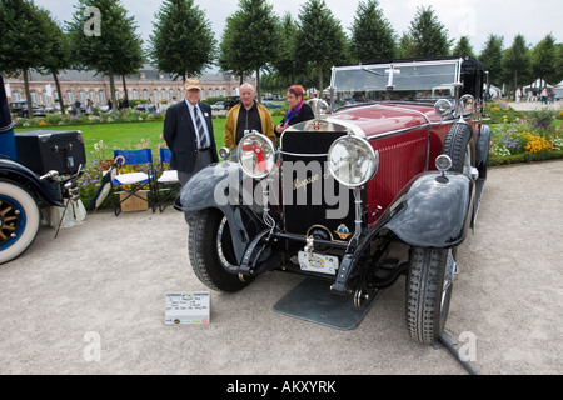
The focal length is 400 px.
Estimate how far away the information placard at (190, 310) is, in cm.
303.9
